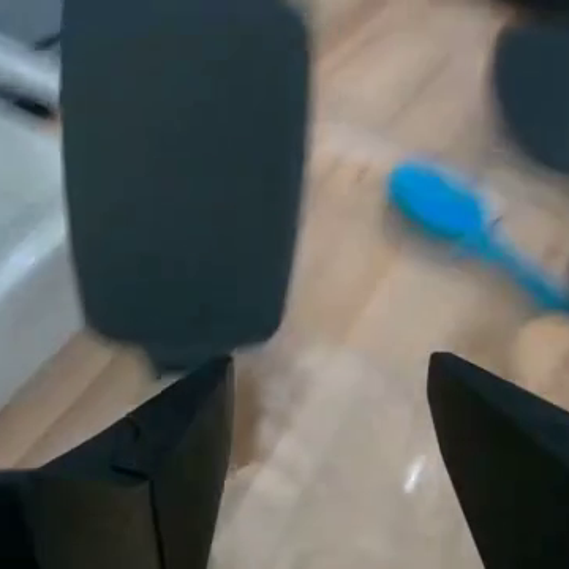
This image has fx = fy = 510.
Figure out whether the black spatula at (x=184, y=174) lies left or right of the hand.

left

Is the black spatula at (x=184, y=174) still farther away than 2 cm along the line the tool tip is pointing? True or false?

true

